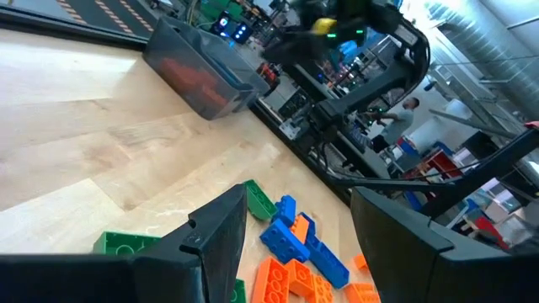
**Question:** Reading the picture like a line of English text, which of the blue block @ column 278, row 236 or the green block @ column 114, row 243 would you reach last?
**Answer:** the blue block

**Question:** If someone said the blue block @ column 278, row 236 is to the right of the green block @ column 114, row 243 in this photo, would they be wrong?
**Answer:** no

